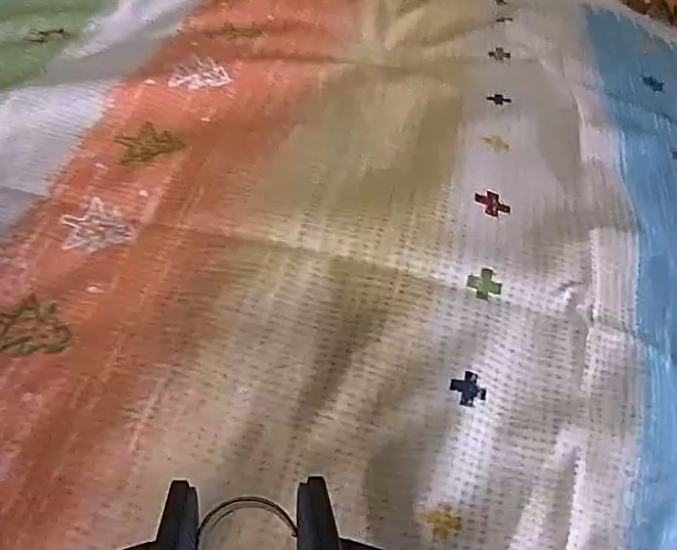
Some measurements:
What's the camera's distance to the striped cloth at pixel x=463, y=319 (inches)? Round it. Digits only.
11

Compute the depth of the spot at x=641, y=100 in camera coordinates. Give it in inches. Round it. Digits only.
18

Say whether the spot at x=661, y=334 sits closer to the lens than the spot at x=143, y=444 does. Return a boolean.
false

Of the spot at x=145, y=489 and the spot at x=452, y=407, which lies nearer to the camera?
spot at x=145, y=489

